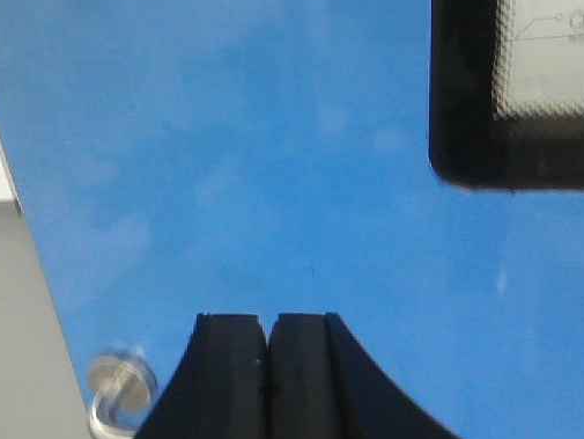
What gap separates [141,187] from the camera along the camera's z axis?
0.974 feet

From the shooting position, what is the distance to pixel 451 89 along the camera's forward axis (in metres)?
0.224

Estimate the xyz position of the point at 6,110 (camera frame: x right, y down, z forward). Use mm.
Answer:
(-147, -56, 287)

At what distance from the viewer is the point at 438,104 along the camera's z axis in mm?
231

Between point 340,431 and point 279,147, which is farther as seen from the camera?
point 279,147

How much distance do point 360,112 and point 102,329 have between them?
0.705ft

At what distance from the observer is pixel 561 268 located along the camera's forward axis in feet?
0.879

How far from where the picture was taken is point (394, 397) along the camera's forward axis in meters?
0.082

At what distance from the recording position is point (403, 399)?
3.25 inches

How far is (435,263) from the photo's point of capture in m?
0.282

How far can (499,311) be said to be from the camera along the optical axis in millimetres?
289

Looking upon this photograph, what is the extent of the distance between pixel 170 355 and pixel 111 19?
7.95 inches

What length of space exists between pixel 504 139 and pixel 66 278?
25.5 centimetres

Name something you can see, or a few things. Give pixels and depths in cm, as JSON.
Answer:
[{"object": "blue door", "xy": [243, 152], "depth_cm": 27.3}, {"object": "dark-framed panel", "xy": [531, 66], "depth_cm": 20.6}]

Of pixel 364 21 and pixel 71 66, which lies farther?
pixel 71 66

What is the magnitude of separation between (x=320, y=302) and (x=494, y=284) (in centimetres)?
8.7

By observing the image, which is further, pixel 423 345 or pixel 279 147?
pixel 423 345

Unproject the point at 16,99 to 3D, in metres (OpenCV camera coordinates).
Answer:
(-0.139, -0.061, 0.283)
